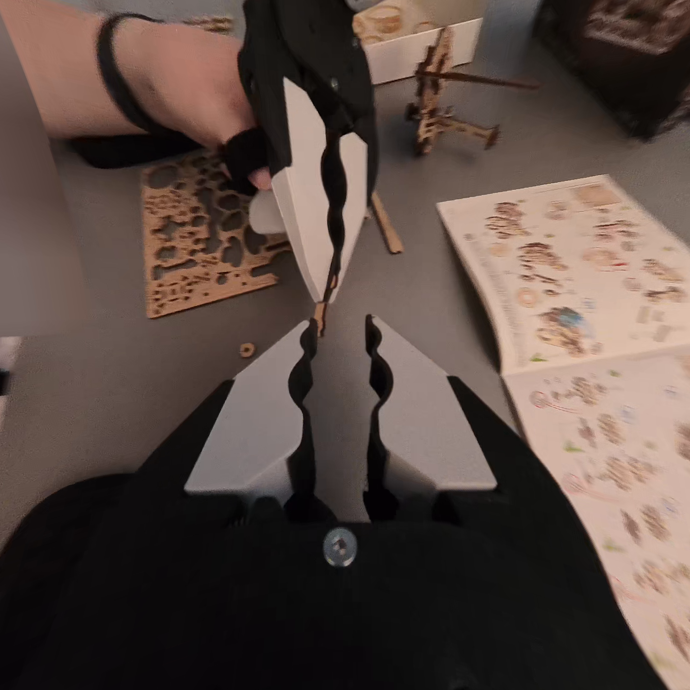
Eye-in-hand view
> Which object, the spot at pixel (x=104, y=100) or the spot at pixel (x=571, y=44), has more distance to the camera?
spot at pixel (x=571, y=44)
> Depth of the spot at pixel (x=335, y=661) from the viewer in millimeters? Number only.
39
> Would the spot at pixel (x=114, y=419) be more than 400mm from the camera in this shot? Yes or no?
No
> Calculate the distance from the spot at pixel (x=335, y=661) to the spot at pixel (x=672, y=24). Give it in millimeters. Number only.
401
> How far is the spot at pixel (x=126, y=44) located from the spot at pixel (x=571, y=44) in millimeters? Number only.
384
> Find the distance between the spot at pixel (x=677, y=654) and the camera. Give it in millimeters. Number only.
134
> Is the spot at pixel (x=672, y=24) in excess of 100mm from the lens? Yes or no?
Yes
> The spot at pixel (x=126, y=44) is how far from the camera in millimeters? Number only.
183
